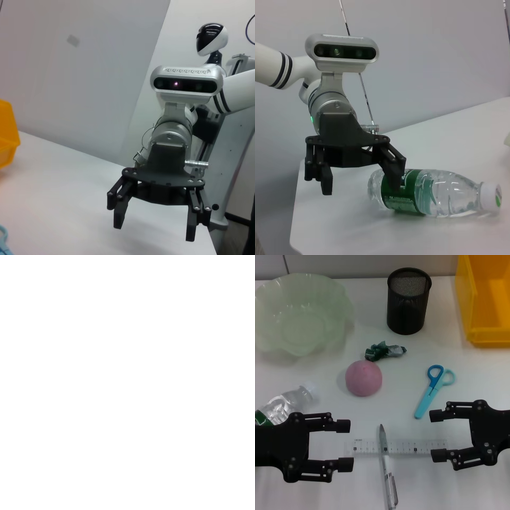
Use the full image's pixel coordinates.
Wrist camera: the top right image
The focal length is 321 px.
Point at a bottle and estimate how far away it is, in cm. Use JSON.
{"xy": [434, 193], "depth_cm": 40.8}
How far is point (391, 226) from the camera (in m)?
0.437
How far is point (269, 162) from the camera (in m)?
0.861
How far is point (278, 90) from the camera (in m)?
0.815
